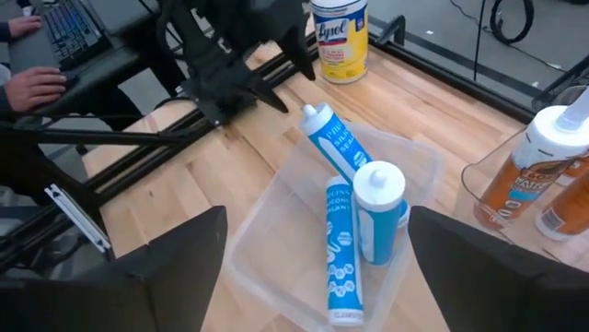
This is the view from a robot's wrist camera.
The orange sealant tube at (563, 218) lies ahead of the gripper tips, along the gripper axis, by 0.230 m.
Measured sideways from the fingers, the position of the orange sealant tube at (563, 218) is 0.331 m right.
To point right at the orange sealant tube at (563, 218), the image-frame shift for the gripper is down.
